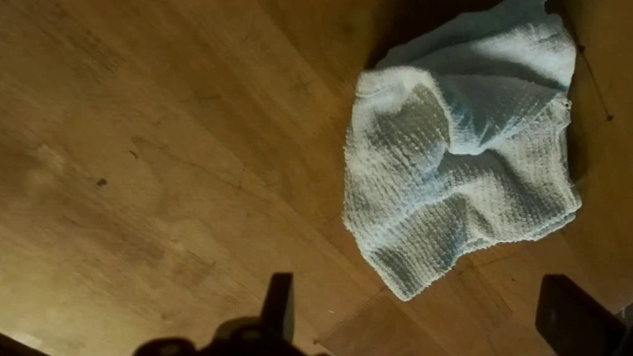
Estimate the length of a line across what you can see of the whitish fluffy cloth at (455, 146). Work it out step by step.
Physical span ~ 16.6 cm
Edge pixels: (344, 199), (565, 96)
Apparent span = sqrt((565 - 344)**2 + (199 - 96)**2) = 244 px
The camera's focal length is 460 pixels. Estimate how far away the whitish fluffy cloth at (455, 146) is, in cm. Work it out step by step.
Depth = focal length * physical span / apparent span = 460 * 16.6 / 244 = 31.3 cm
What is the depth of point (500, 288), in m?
0.432
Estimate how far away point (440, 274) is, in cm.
35.5
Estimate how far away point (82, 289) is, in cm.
33.8
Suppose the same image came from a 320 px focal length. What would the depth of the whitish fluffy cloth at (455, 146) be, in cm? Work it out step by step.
Depth = focal length * physical span / apparent span = 320 * 16.6 / 244 = 21.8 cm
